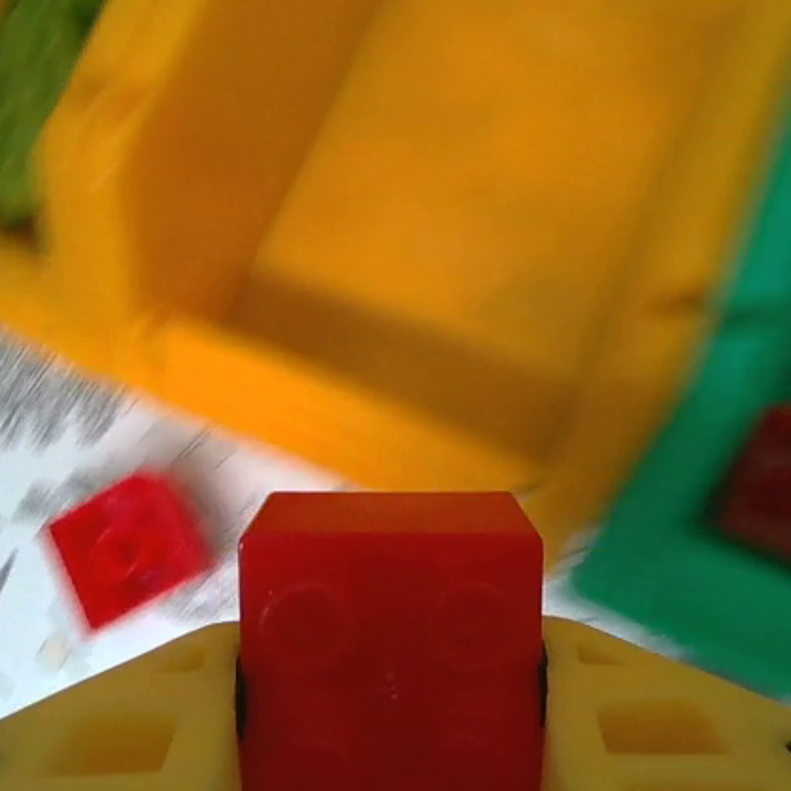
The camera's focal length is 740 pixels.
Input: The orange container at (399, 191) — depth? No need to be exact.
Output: around 22 cm
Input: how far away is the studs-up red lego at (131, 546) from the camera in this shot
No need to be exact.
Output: around 19 cm
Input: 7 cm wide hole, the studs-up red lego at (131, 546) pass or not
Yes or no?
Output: yes
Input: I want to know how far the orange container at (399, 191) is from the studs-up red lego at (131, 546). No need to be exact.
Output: around 12 cm
